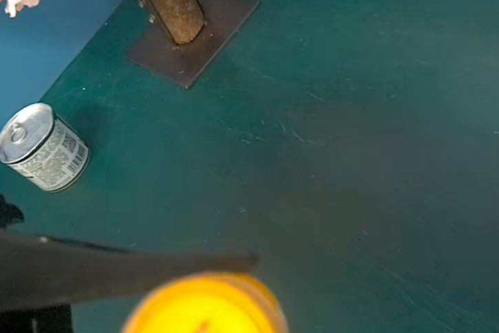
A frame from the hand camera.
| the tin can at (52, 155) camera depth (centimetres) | 52.4 |
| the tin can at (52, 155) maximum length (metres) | 0.101 |
